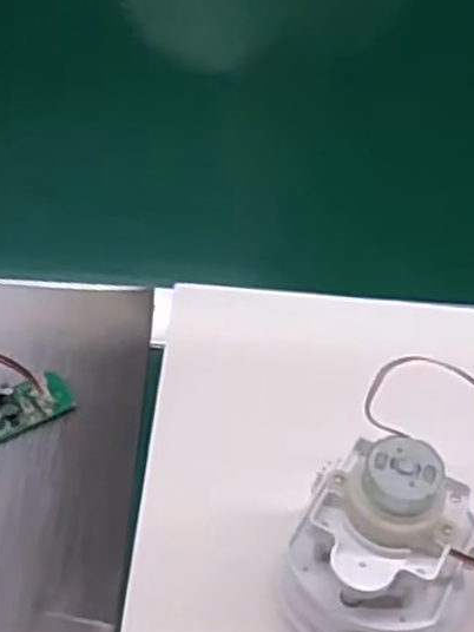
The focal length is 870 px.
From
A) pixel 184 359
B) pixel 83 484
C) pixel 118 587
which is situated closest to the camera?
pixel 118 587

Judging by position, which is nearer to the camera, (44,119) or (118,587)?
(118,587)

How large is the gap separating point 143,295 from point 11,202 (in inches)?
43.36

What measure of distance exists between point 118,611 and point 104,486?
5.7 cm

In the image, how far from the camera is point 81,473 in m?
0.361

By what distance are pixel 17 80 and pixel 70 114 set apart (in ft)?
0.340

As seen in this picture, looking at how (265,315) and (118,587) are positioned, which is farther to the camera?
(265,315)

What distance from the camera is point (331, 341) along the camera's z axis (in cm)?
42.0

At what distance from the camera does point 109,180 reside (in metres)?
1.533

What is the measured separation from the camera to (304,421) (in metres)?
0.389

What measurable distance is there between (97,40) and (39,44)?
0.318 feet

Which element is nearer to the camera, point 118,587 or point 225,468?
point 118,587

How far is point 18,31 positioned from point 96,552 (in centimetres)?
120.1

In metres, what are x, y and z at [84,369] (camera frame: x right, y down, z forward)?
(-0.071, 0.025, 0.400)

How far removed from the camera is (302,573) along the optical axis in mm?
299

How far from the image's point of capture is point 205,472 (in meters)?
0.367

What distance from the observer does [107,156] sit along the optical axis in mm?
1520

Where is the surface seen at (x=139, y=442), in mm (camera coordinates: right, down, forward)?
(-42, 55, 374)

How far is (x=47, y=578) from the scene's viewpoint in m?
0.325

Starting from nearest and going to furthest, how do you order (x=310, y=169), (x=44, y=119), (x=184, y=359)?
(x=184, y=359) < (x=310, y=169) < (x=44, y=119)

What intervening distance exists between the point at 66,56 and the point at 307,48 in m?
0.413

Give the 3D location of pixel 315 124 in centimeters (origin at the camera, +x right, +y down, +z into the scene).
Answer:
(11.0, -26.9, 127.0)

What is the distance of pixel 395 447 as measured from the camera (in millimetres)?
278
